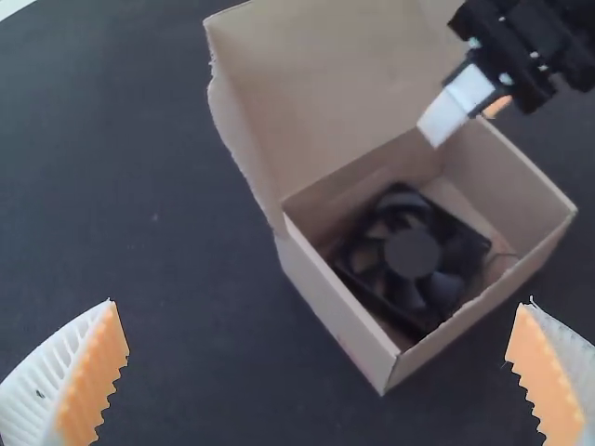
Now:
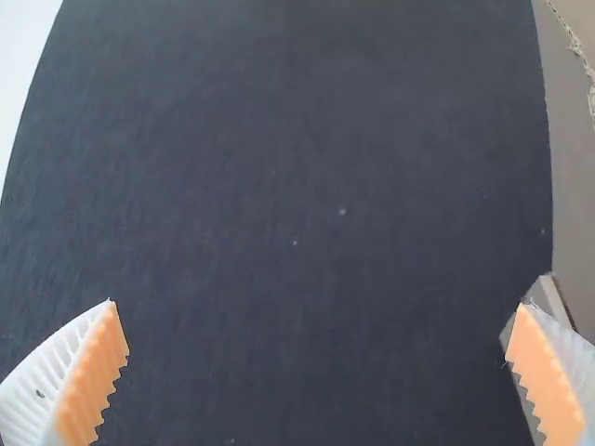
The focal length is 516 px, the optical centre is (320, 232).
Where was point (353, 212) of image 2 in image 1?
[162, 215]
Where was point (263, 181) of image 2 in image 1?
[99, 212]
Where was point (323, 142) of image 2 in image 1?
[134, 174]
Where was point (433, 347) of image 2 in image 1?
[236, 290]
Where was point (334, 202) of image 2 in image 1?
[148, 212]
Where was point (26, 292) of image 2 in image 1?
out of view
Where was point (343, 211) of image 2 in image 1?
[155, 217]
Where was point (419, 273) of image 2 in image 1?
[215, 244]
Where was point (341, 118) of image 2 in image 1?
[144, 153]
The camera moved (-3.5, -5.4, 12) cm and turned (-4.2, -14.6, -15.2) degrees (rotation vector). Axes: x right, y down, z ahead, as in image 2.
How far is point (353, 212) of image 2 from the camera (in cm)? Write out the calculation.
Match in image 1: (162, 215)
Lens distortion: too large to triangulate
Estimated depth ≈ 32.9 cm
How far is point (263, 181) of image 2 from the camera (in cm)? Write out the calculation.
Match in image 1: (99, 212)
Lens distortion: too large to triangulate
Estimated depth ≈ 34.6 cm
